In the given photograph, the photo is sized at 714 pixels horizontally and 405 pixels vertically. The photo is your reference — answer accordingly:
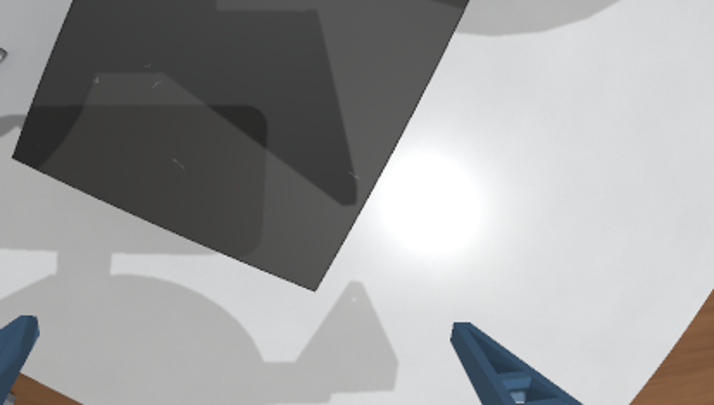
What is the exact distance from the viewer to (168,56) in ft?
0.434

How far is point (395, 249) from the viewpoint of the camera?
0.185 meters

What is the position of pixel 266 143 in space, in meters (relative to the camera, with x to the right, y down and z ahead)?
(-0.022, -0.014, 0.144)

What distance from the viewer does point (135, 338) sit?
179 mm

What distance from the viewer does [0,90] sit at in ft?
0.475

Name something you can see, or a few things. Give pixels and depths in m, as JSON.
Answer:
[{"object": "box", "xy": [235, 68], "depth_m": 0.137}]

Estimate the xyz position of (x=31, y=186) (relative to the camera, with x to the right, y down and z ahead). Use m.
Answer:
(-0.095, -0.003, 0.156)

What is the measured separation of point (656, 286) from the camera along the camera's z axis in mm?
215

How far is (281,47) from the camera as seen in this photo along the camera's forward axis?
0.450 ft

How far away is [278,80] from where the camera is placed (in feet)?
0.458

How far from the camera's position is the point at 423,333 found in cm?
19.8

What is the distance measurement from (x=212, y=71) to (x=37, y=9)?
5.7 cm
